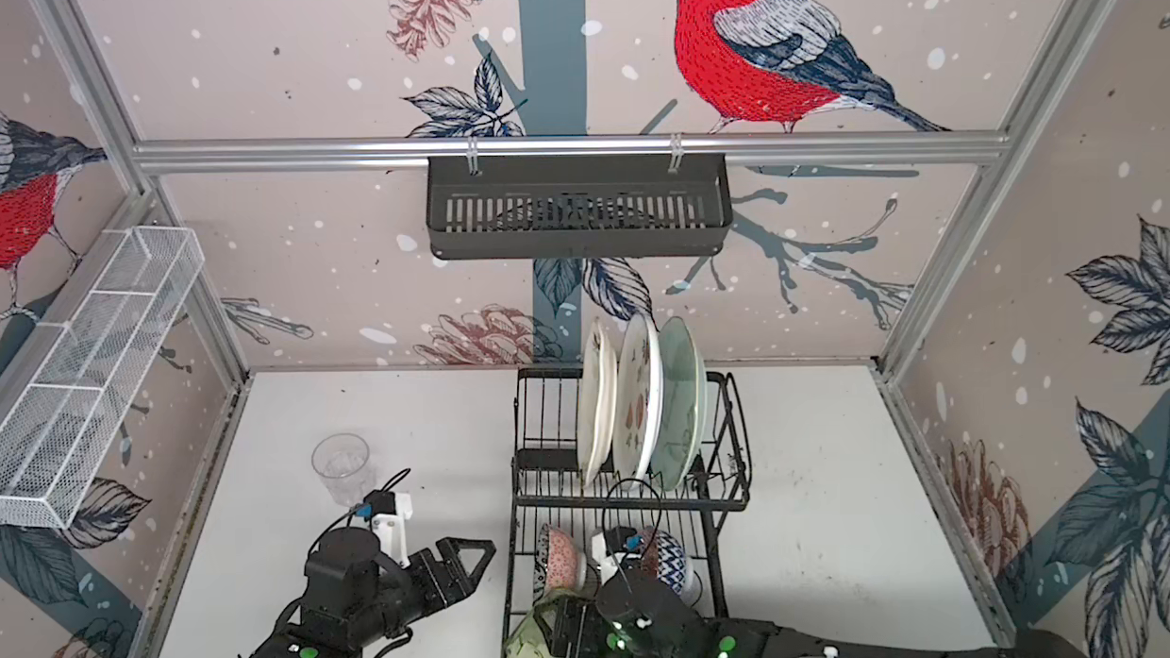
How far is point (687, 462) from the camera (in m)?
0.712
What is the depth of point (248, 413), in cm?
119.0
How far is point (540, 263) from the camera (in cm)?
112.5
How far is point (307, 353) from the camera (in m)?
1.248
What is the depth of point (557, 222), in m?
1.074
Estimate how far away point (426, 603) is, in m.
0.724
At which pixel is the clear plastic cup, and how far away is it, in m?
(345, 462), 1.067 m
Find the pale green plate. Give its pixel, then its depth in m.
(684, 430), 0.706 m
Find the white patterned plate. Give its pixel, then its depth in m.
(642, 436), 0.690 m
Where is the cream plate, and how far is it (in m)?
(596, 402), 0.694 m
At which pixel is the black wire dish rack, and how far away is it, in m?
(639, 471), 0.717 m
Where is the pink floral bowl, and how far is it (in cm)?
(563, 552), 86.7 cm
